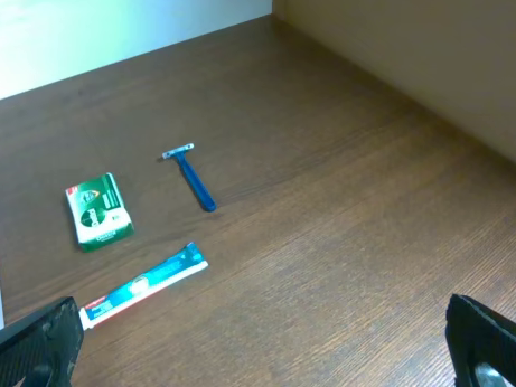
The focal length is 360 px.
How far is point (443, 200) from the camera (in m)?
0.446
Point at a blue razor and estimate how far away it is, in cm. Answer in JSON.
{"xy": [176, 152], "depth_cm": 49.9}
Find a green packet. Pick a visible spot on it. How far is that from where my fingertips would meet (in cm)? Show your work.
Where the fingertips would meet: pixel (253, 318), depth ≈ 9.5 cm
Green packet: pixel (102, 219), depth ≈ 40.2 cm
Forward = object depth − fingertip depth = 40.2 − 9.5 = 30.7 cm
Right of the fingertips ≈ -16.8 cm
Down from the fingertips ≈ 0.4 cm
Straight-line distance = √(forward² + right² + down²) = √(30.7² + (-16.8)² + 0.4²) = 35.0 cm
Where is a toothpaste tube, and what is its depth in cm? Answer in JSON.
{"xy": [186, 263], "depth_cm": 38.4}
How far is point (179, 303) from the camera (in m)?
0.365
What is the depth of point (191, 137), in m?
0.533
